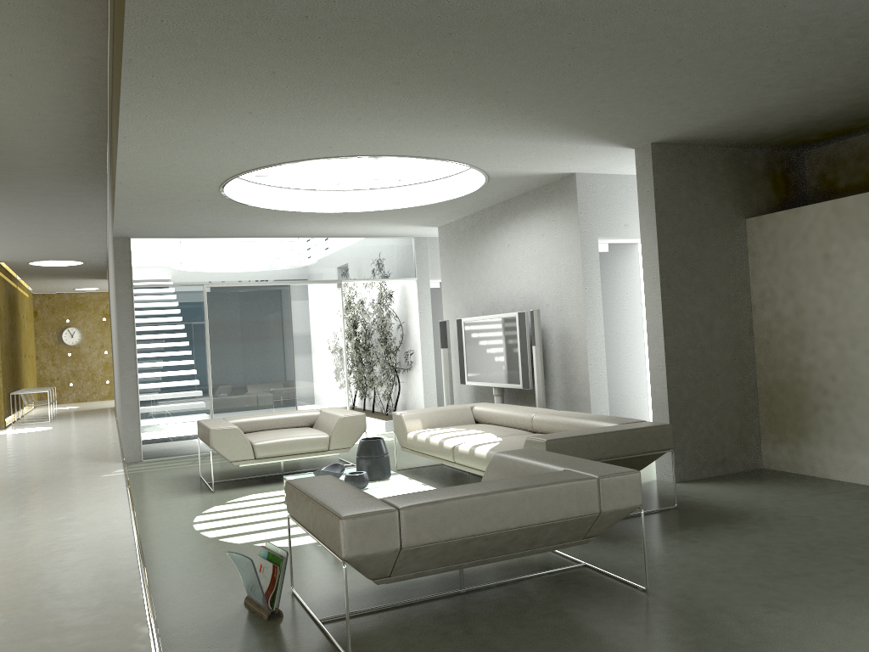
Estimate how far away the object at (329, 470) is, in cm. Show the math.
Opposite edges: (314, 471), (343, 473)
Real size ≈ 22.4 cm
Size in the image = √((343 - 314)² + (473 - 471)²) = 29 px
Focal length ≈ 750 px
Depth = focal length × real size / size in the image = 750 × 22.4 / 29 = 579.3 cm
